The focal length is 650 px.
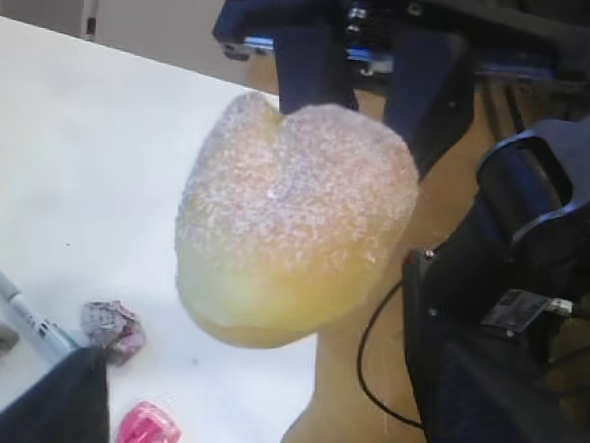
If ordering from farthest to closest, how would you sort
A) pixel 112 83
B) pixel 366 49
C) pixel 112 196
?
pixel 112 83
pixel 112 196
pixel 366 49

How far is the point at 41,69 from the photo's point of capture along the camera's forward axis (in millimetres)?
690

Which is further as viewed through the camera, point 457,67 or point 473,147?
point 473,147

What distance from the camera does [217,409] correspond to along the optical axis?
1.588 feet

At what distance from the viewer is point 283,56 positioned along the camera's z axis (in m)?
0.246

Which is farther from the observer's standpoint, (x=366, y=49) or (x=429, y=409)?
(x=429, y=409)

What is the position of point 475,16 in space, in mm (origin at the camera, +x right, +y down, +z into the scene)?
(63, -72, 234)

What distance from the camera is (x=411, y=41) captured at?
9.40 inches

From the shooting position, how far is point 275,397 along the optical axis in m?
0.506

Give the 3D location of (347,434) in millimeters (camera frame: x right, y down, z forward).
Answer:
(107, 438, 1358)

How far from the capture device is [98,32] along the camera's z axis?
163.7 centimetres

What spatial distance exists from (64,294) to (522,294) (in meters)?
0.371

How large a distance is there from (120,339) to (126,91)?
33.0 cm

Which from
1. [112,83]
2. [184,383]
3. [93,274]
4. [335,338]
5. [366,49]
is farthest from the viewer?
[335,338]

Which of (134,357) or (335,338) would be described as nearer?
(134,357)

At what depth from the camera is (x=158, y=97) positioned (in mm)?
716

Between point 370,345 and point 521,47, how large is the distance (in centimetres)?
135.0

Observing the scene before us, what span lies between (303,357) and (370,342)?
1.027m

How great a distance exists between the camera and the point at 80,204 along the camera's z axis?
1.899ft

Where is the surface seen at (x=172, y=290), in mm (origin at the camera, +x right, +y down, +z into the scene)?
(-104, 58, 545)

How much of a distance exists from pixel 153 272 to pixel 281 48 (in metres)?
0.343

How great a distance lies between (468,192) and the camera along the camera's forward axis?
2.077 metres

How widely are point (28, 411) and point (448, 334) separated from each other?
1.654 feet
